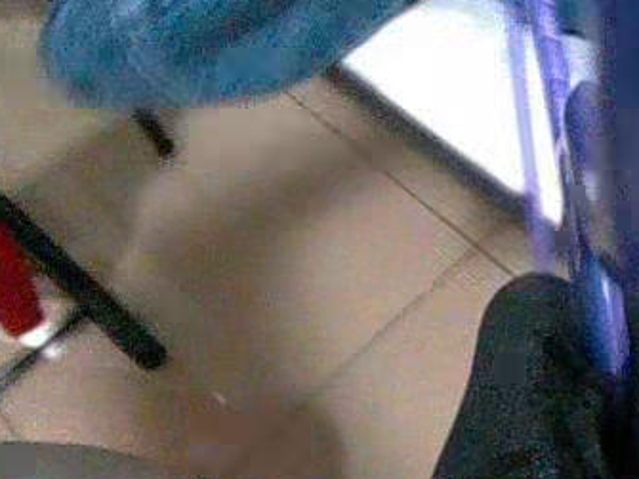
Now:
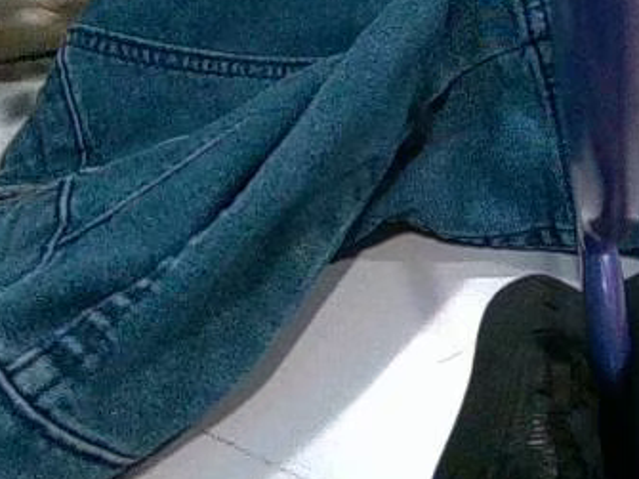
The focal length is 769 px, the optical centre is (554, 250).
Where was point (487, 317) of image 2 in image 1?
on the gripper
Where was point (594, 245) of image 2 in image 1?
on the gripper
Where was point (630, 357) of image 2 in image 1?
on the gripper
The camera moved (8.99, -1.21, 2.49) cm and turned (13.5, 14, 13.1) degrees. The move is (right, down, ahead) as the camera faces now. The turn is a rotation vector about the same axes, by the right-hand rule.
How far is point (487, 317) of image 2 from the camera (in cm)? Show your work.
In image 1: it moves with the camera, so can't triangulate
Estimated depth: about 8.2 cm
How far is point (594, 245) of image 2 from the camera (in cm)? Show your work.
In image 1: it moves with the camera, so can't triangulate
Estimated depth: about 8.1 cm
